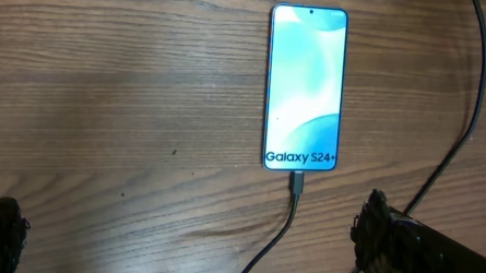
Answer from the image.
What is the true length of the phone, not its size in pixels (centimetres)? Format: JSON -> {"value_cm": 15.5}
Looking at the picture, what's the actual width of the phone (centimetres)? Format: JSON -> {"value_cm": 7.4}
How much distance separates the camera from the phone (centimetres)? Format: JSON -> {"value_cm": 33.4}
